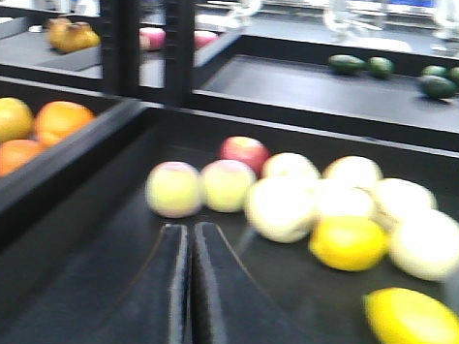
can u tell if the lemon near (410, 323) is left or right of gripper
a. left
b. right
b.
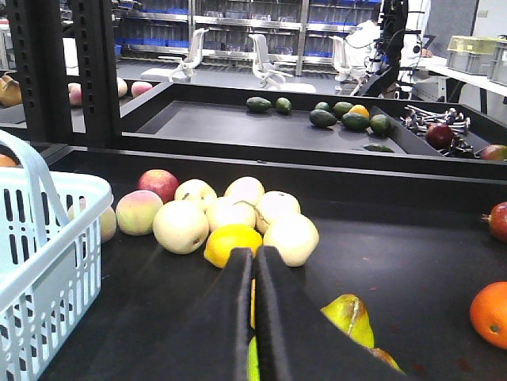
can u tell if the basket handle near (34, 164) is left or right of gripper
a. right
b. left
b.
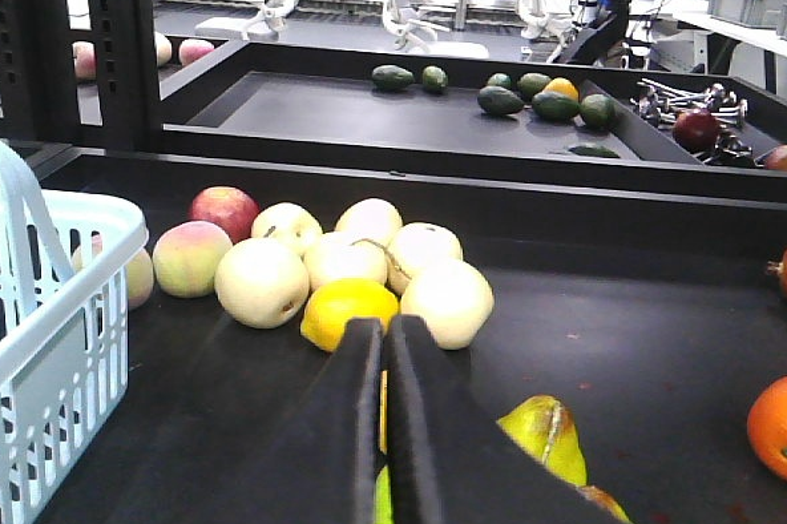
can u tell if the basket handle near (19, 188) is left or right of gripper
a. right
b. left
b.
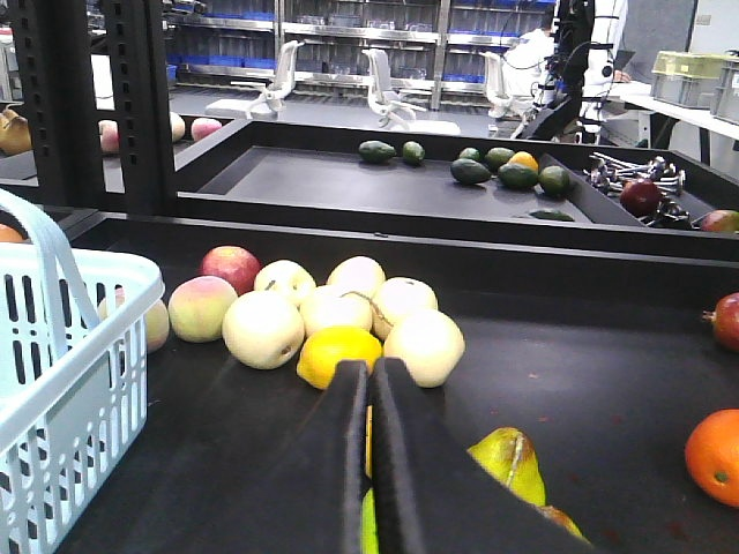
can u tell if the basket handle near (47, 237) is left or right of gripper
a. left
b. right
a.
